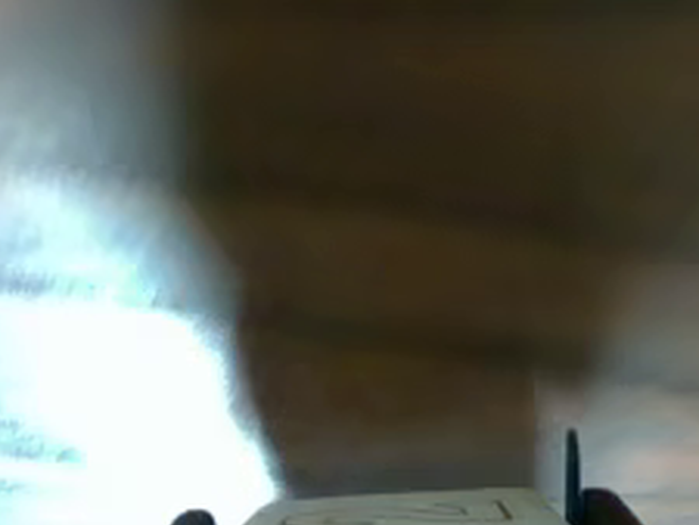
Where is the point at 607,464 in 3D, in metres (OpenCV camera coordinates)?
(0.029, 0.022, 0.112)

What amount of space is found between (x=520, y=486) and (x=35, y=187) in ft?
0.199

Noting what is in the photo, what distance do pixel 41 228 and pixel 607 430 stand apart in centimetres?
6.3

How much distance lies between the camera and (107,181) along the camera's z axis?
0.322 ft

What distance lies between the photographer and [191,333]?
0.105 metres

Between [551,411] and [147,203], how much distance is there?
48 millimetres

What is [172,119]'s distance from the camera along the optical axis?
0.314 feet

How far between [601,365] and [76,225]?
5.6 centimetres

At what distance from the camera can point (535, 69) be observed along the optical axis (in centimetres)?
9.4

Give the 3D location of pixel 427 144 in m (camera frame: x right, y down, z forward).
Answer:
(0.008, -0.011, 0.097)

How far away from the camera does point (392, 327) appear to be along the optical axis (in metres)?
0.105

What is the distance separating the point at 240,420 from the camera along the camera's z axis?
10.9cm

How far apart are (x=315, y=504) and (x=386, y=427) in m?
0.013

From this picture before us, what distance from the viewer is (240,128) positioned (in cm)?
9.6

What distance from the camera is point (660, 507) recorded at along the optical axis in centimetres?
11.4

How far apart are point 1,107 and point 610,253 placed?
0.200 feet

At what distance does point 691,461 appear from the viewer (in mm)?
111

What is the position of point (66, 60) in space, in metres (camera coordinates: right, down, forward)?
(-0.026, -0.019, 0.093)
